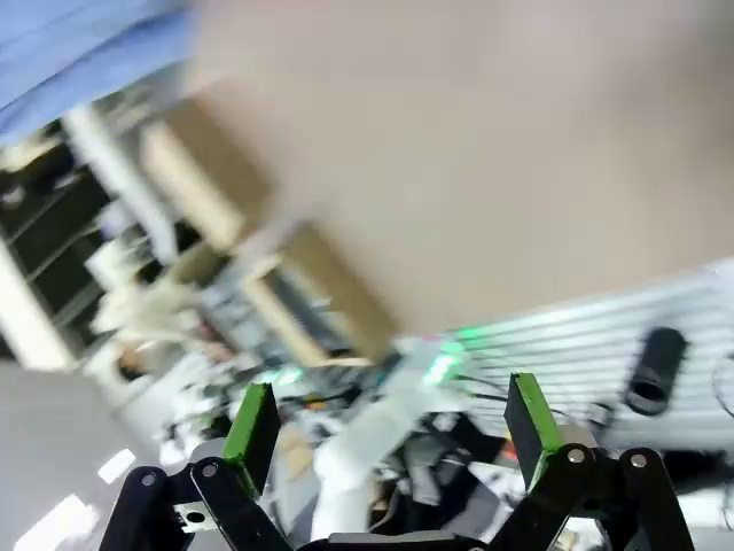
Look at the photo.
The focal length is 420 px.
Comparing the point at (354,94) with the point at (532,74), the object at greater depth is the point at (354,94).
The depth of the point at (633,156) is 24.8 cm.
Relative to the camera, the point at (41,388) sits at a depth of 356.0 cm.
